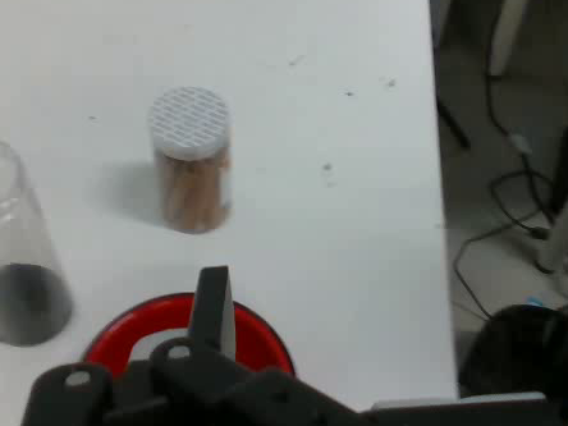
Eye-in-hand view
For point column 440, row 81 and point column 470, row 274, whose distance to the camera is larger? Point column 440, row 81.
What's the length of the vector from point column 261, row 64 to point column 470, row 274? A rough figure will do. 2 ft.
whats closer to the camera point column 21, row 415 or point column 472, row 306 Point column 21, row 415.
